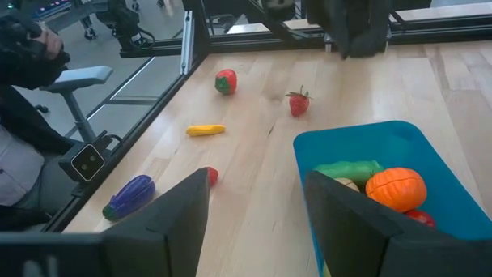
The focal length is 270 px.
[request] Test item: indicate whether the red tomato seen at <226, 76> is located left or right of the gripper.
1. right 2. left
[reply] 2
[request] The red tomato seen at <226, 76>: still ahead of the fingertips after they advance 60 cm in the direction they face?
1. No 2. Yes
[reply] 1
